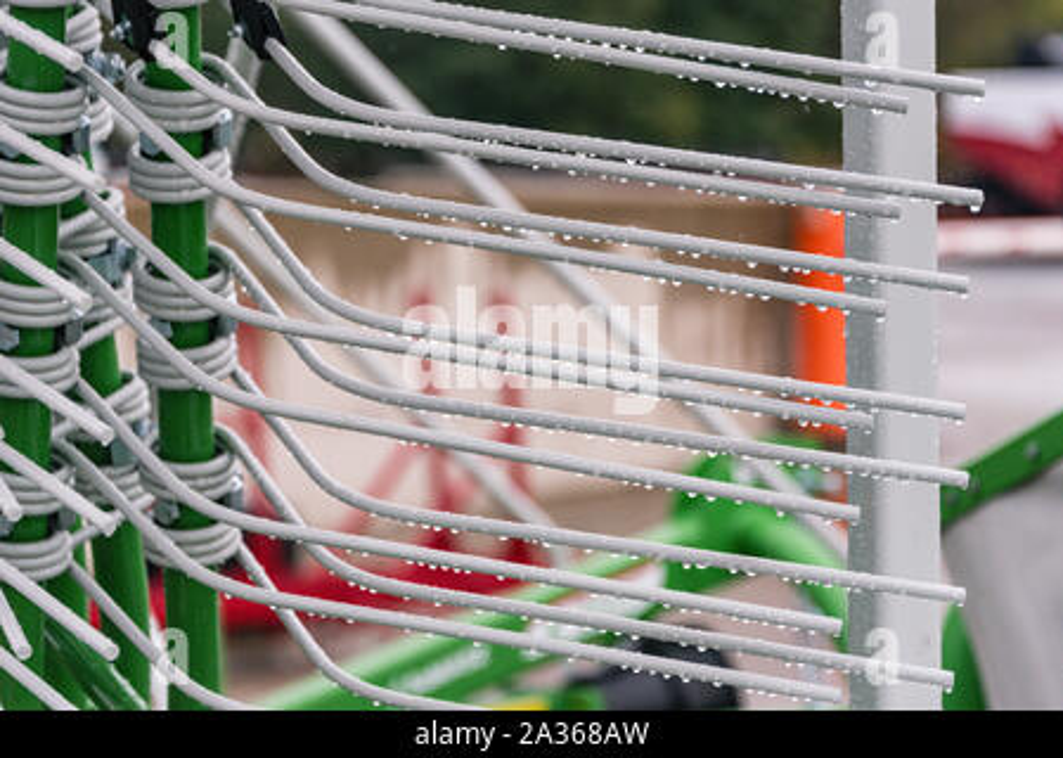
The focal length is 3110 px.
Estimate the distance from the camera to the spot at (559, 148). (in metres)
2.40 metres
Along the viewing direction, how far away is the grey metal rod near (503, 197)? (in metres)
3.42 metres
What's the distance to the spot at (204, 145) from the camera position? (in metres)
2.53 metres
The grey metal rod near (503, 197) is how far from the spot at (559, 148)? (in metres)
1.03 metres
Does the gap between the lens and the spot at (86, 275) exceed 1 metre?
Yes
